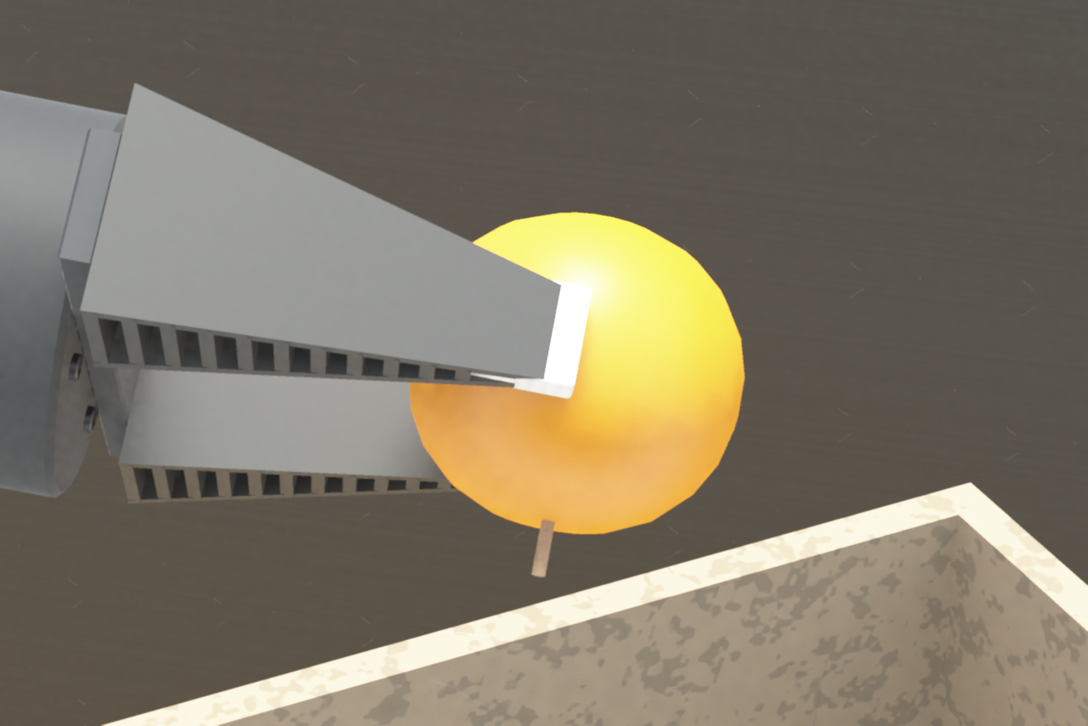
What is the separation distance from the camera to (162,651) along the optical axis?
3.235 feet

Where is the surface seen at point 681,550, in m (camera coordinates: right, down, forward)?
(0.043, 0.059, 0.924)

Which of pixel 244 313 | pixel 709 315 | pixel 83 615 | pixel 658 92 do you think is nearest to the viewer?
pixel 244 313

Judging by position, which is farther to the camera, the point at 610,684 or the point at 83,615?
the point at 83,615

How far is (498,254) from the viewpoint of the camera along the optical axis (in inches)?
20.71

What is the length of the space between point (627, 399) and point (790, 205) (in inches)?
13.76

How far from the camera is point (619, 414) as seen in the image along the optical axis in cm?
51.4

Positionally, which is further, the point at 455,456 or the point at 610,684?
the point at 455,456

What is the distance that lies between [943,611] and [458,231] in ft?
1.575

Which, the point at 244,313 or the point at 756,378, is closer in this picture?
the point at 244,313

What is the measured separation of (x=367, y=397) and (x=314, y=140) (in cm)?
31.3

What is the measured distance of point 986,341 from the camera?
34.04 inches

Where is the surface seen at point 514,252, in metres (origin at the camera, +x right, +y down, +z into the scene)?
(-0.005, -0.020, 0.525)

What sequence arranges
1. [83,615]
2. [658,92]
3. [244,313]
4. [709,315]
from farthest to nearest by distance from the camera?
[83,615], [658,92], [709,315], [244,313]

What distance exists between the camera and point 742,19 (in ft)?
2.717

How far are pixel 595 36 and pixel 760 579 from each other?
0.462 m

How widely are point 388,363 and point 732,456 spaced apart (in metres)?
0.415

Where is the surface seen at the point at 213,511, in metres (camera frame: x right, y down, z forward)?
(-0.108, 0.048, 0.952)

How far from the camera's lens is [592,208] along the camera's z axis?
86.8 cm

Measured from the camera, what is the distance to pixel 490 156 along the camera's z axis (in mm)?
866

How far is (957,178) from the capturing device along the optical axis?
840 mm

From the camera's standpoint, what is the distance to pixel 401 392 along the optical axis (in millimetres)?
574

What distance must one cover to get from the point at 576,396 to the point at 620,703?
0.413 ft
